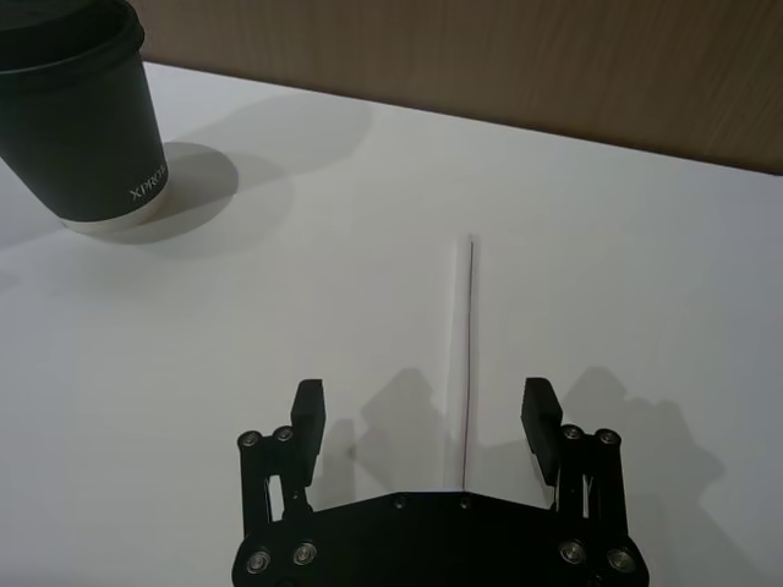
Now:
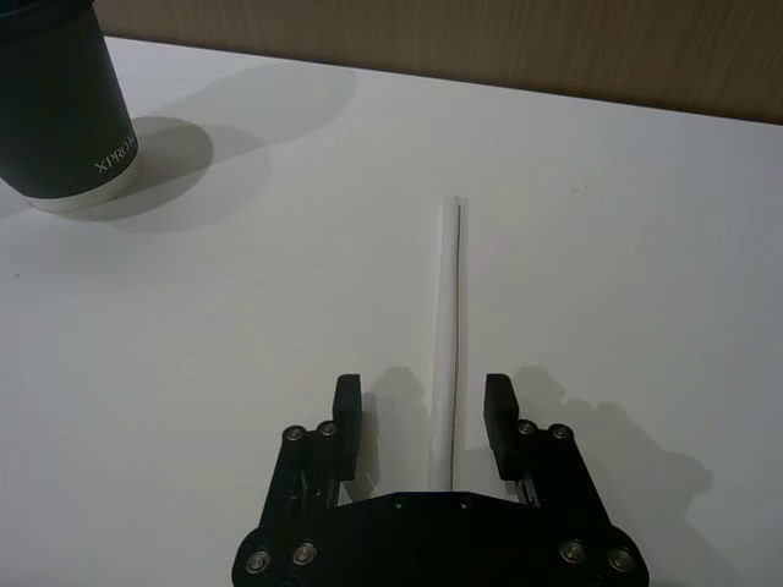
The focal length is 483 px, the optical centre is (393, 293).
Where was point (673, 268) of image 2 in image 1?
[672, 309]
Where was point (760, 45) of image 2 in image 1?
[758, 101]
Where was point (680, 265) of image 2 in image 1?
[679, 307]
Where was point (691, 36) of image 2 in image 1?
[694, 88]
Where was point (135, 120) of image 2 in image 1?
[165, 148]
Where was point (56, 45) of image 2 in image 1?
[106, 86]
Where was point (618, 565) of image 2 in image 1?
on the gripper
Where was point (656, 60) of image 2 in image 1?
[660, 108]
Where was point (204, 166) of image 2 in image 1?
[229, 194]
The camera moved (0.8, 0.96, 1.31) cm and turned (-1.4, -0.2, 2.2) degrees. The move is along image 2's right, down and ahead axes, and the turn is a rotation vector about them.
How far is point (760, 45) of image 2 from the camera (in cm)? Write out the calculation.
Same point in image 1: (758, 101)
Lens distortion: small
With the camera's turn undone = (758, 101) rotated by (1.4, 0.2, -2.2) degrees = (757, 73)
Shift in y = 73 − 45 = 28 px
Pixels from centre = 73 − 293 = -220 px
Depth = (focal length × move down − pixels from centre × move ahead) / shift = (483 × 0.96 − (-220) × 1.31) / 28 = (463.68 − (-288.2)) / 28 = 751.88 / 28 = 26.9 cm
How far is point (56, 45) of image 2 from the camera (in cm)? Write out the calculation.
Same point in image 1: (106, 86)
Lens distortion: small
With the camera's turn undone = (106, 86) rotated by (1.4, 0.2, -2.2) degrees = (97, 84)
Shift in x = 97 − 56 = 41 px
Pixels from centre = 97 − 393 = -296 px
Depth = (focal length × move right − pixels from centre × move ahead) / shift = (483 × 0.8 − (-296) × 1.31) / 41 = (386.4 − (-387.76)) / 41 = 774.16 / 41 = 18.9 cm
